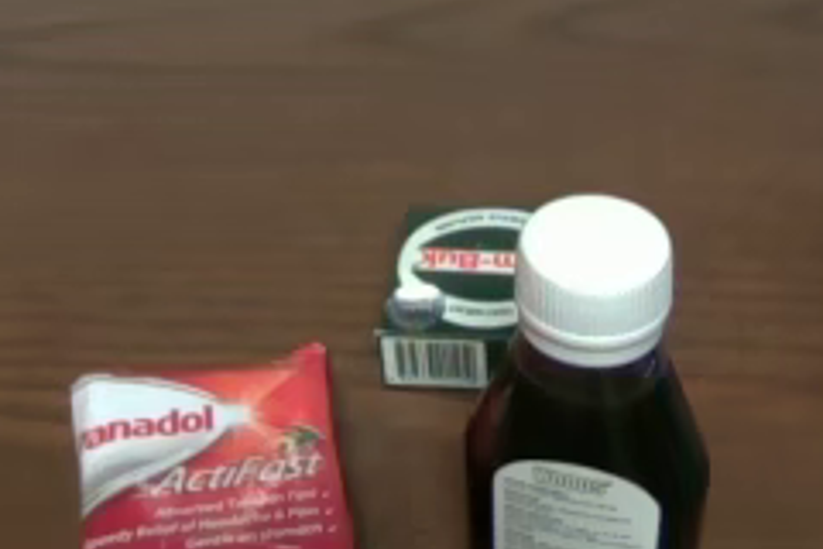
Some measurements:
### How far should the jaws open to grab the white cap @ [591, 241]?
Maybe 2.9 centimetres.

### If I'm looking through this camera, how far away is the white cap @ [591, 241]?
21.4 centimetres from the camera.

